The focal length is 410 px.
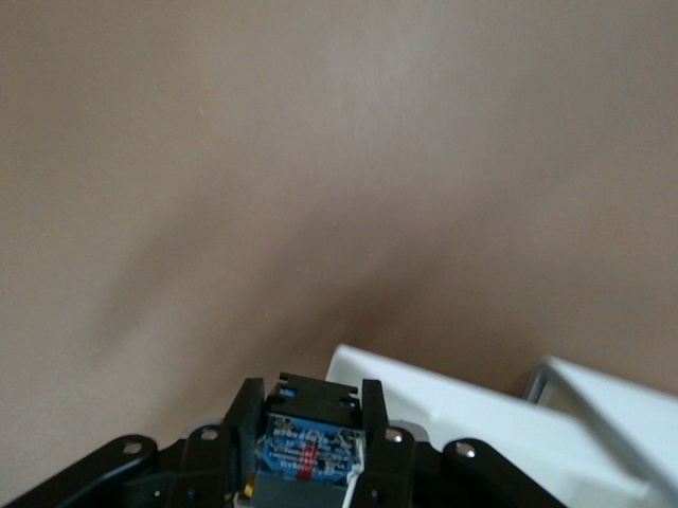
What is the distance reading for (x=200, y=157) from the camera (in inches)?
12.49

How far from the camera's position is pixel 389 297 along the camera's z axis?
0.332m

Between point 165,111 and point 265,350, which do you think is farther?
point 265,350

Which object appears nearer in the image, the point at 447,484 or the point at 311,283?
the point at 447,484

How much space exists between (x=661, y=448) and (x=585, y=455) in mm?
52

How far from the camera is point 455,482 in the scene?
103mm

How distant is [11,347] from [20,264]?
0.258ft

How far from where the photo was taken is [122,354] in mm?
354

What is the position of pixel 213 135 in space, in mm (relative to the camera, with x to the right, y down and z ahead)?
(-98, -92, 314)

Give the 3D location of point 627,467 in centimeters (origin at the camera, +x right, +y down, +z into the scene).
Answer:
(15.3, 11.3, 21.7)

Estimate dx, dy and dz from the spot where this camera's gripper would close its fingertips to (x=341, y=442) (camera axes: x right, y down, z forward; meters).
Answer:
(0.011, 0.005, -0.024)

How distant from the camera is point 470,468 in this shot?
0.101m

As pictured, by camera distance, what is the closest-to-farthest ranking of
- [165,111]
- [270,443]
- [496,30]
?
[270,443] → [496,30] → [165,111]

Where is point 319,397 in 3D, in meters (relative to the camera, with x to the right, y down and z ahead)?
(-0.009, 0.054, 0.156)

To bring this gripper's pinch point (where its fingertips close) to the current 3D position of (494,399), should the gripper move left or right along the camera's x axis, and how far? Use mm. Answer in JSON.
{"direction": "right", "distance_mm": 104}

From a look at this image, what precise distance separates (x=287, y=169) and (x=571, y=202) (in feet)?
0.715

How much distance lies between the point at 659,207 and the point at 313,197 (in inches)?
10.35

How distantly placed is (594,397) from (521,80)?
0.225 meters

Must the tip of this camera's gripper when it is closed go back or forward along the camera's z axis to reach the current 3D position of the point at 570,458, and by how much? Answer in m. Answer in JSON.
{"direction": "forward", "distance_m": 0.043}

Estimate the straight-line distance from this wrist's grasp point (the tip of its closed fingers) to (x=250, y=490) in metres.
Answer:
0.038

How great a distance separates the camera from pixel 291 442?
0.462 feet

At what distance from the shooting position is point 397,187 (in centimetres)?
31.4

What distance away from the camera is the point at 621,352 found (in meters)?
0.331

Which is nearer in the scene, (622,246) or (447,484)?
(447,484)

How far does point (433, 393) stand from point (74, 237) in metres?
0.306

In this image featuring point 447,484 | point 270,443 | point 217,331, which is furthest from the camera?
point 217,331

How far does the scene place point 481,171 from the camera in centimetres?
30.9
